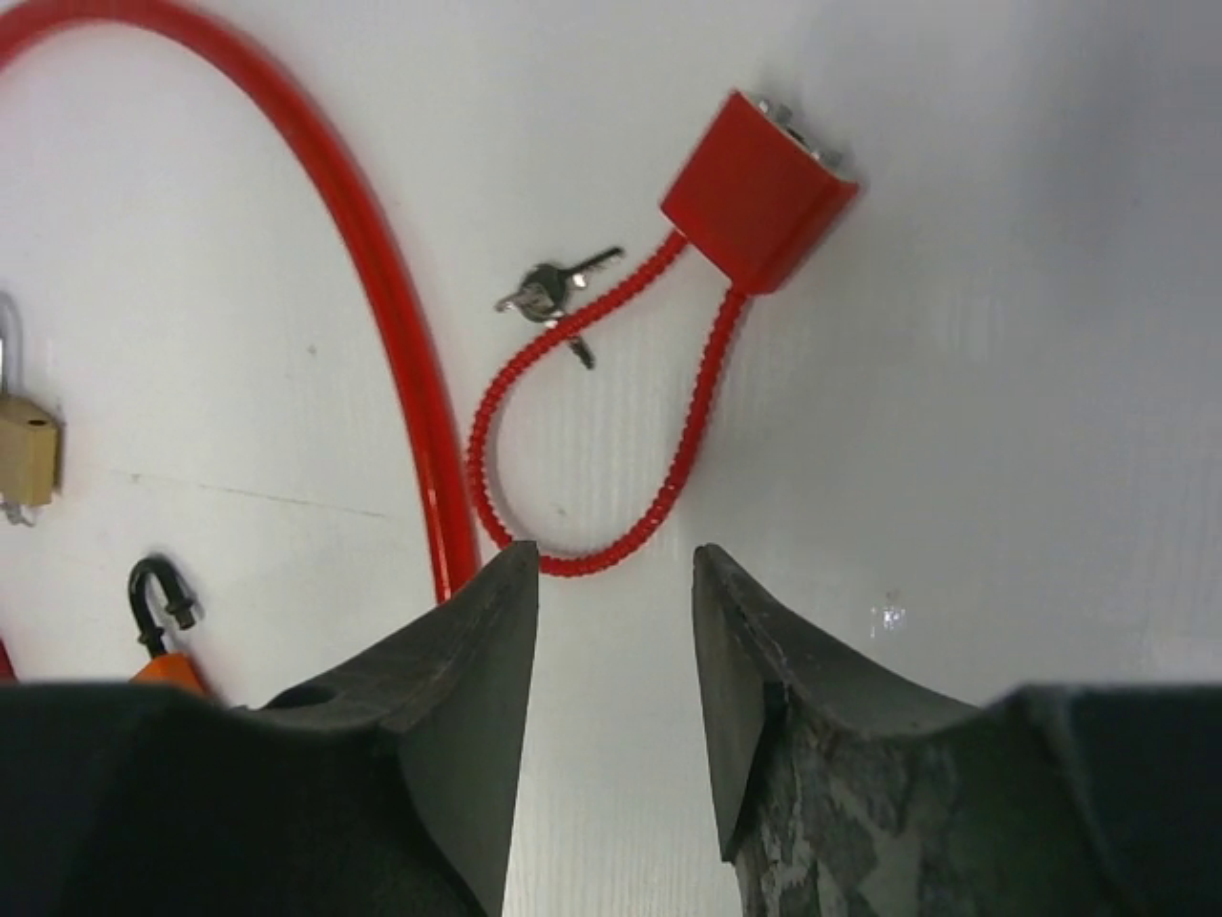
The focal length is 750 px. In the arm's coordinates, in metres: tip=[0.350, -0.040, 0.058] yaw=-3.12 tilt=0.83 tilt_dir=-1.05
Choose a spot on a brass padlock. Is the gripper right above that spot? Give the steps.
Brass padlock: pixel (23, 449)
Going straight down, the gripper lands at: (713, 507)
Offset right in the picture ~ -0.323 m
Offset up in the picture ~ -0.004 m
Picture right, in the arm's axes = (cos(yaw), sin(yaw)) = (cos(-3.12), sin(-3.12)) = (-1.000, -0.022)
Picture up, in the arm's axes = (-sin(yaw), cos(yaw)) = (0.022, -1.000)
Move = offset right * picture right + offset up * picture up = -0.323 * (-1.000, -0.022) + (-0.004) * (0.022, -1.000) = (0.323, 0.011) m
Goal = tip + move = (0.350, -0.040) + (0.323, 0.011) = (0.673, -0.029) m
Distance to move = sqrt(0.323**2 + 0.011**2) = 0.323 m
Lined up (within 0.02 m)? 0.323 >= 0.02, so no
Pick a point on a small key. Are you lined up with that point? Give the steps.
Small key: pixel (556, 291)
Going straight down, the gripper lands at: (713, 507)
Offset right in the picture ~ -0.046 m
Offset up in the picture ~ 0.057 m
Picture right, in the arm's axes = (cos(yaw), sin(yaw)) = (cos(-3.12), sin(-3.12)) = (-1.000, -0.022)
Picture up, in the arm's axes = (-sin(yaw), cos(yaw)) = (0.022, -1.000)
Move = offset right * picture right + offset up * picture up = -0.046 * (-1.000, -0.022) + 0.057 * (0.022, -1.000) = (0.047, -0.056) m
Goal = tip + move = (0.350, -0.040) + (0.047, -0.056) = (0.397, -0.096) m
Distance to move = sqrt(0.047**2 + (-0.056)**2) = 0.073 m
Lined up (within 0.02 m)? 0.073 >= 0.02, so no
